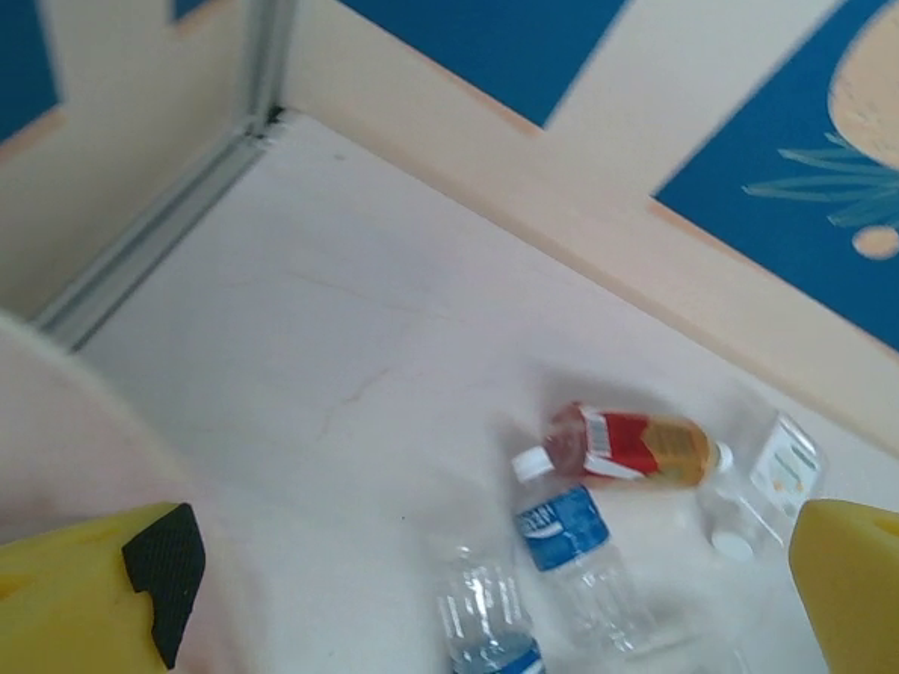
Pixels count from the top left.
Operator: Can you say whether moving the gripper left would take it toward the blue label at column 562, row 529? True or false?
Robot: false
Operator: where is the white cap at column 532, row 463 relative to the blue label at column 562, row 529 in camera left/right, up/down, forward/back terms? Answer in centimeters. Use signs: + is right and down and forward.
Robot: -2.0, -4.1, +3.5
